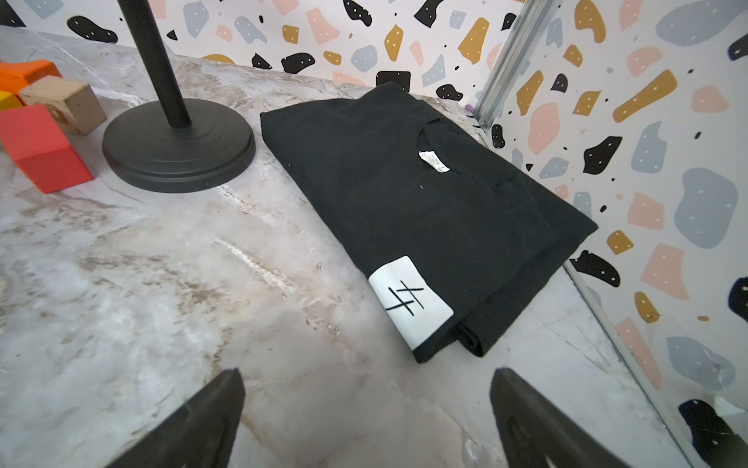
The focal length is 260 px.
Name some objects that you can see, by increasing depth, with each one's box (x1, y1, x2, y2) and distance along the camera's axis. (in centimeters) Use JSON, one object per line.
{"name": "folded black t-shirt", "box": [261, 83, 597, 362], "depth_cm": 20.8}
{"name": "wooden block", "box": [20, 76, 107, 135], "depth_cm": 20.9}
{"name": "black round stand", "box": [102, 0, 256, 193], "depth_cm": 20.9}

